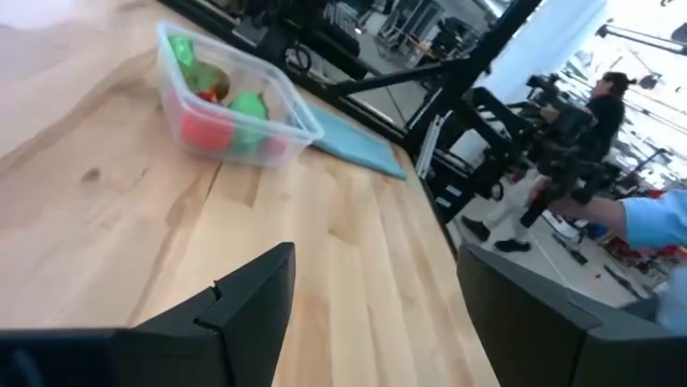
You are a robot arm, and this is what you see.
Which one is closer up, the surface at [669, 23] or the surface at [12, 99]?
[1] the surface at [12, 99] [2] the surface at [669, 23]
[1]
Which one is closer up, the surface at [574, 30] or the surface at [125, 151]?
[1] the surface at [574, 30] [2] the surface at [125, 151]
[2]
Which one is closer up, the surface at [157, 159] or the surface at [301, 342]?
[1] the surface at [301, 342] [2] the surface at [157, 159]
[1]
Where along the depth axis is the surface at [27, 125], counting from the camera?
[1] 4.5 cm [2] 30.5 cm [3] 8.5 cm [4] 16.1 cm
[2]
